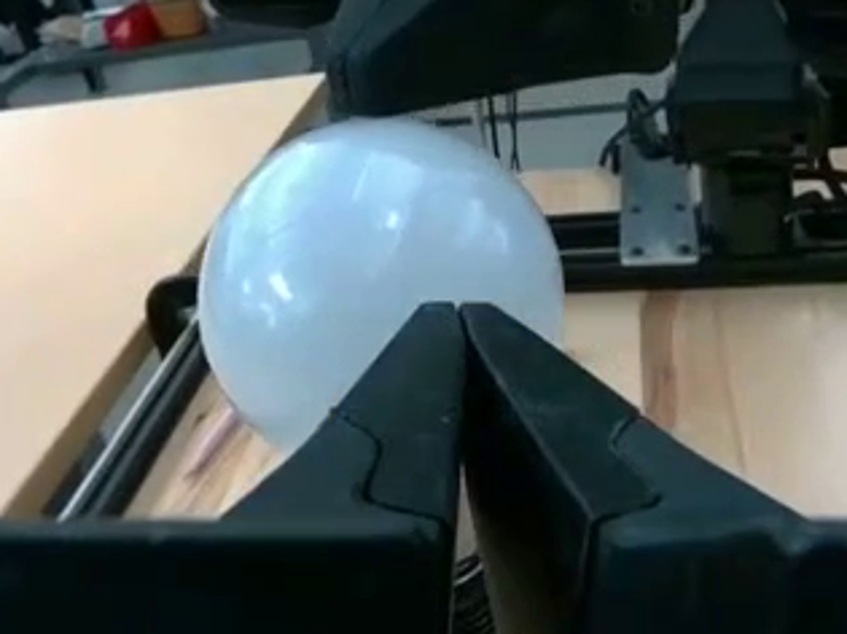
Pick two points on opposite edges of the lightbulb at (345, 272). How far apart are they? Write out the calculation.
Real span ≈ 5.6 cm
Opposite edges: (202, 330), (530, 200)
Span in pixels = √((530 − 202)² + (330 − 200)²) = 353 px
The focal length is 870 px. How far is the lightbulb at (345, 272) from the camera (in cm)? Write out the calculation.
Depth = focal length × real span ÷ span in pixels = 870 × 5.6 ÷ 353 = 13.8 cm
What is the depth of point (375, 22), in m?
0.151
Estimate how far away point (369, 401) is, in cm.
7.5
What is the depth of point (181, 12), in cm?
246.8
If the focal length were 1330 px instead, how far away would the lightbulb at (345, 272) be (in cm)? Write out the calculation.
Depth = focal length × real span ÷ span in pixels = 1330 × 5.6 ÷ 353 = 21.1 cm
